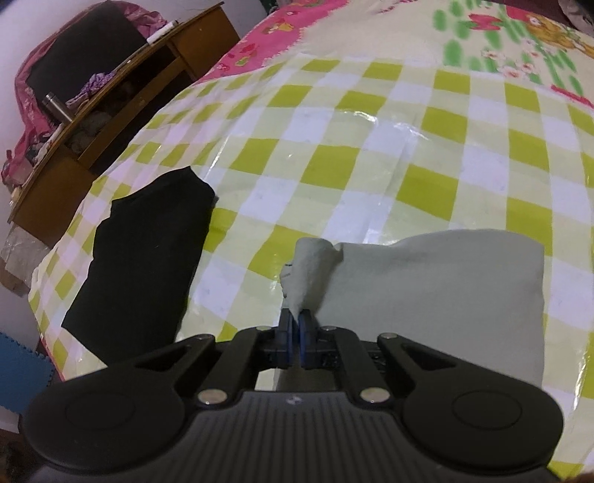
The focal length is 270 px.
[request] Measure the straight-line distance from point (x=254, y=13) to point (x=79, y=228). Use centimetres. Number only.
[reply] 210.3
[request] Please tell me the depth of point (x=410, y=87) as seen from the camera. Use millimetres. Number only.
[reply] 316
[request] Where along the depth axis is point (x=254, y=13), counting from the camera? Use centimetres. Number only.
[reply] 156.1
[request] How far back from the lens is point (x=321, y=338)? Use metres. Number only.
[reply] 0.102
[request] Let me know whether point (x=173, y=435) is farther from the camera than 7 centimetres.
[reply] No.
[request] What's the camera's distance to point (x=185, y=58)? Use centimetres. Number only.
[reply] 95.2
